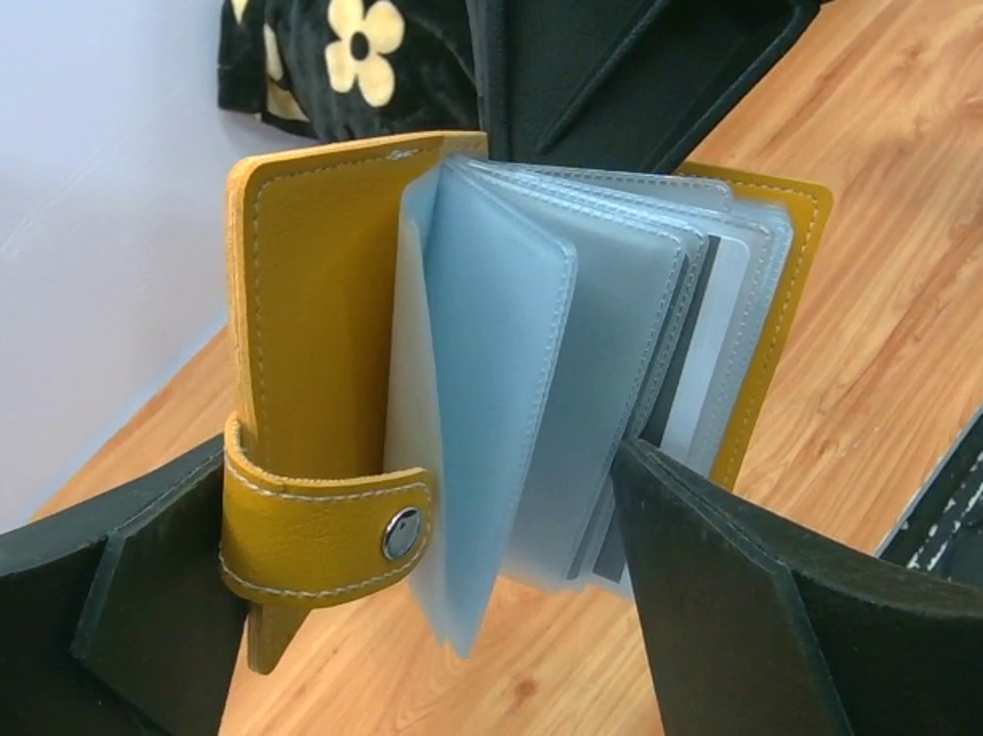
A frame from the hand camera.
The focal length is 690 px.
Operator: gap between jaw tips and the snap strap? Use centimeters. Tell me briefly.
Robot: 5.2 cm in a straight line.
